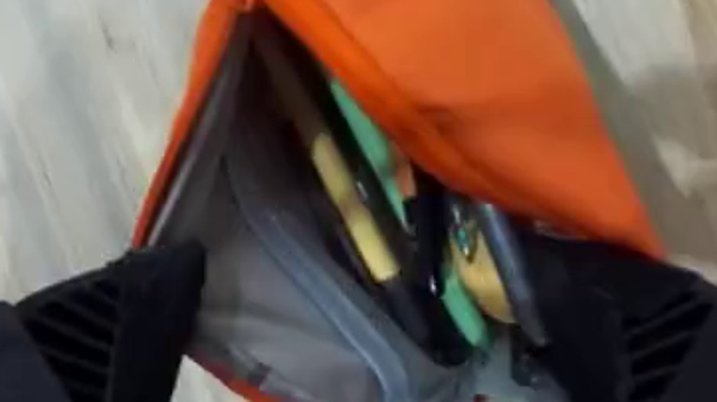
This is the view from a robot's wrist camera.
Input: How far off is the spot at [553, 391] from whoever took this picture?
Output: Its depth is about 9.0 inches.
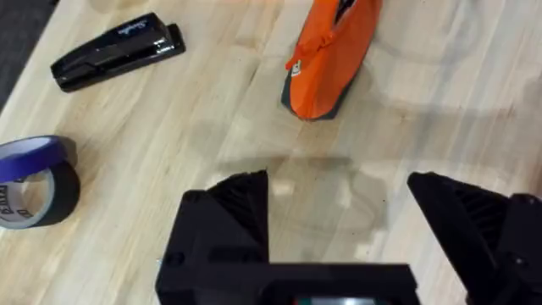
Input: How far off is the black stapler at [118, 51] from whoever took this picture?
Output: Its depth is about 15.7 inches.
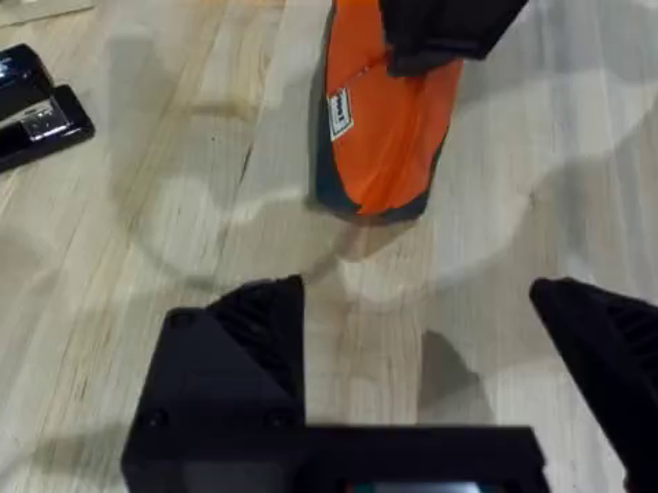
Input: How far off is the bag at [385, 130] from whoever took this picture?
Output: Its depth is about 11.3 inches.
